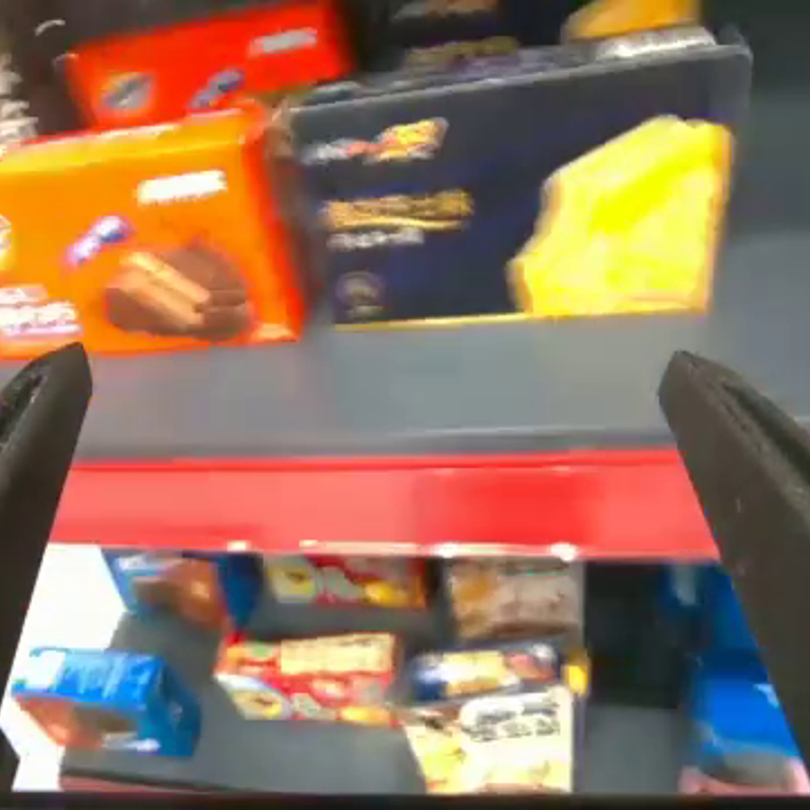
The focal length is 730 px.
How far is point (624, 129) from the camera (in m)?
0.255
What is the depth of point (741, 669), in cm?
45.4
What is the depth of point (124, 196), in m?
0.300
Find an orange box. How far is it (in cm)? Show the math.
Pixel: (104, 239)
Edge pixels: (76, 136), (111, 352)
Span in the image = sqrt((111 - 76)^2 + (352 - 136)^2) = 219 px
Actual span ≈ 10.0 cm
Depth = focal length * actual span / span in the image = 730 * 10.0 / 219 = 33.3 cm
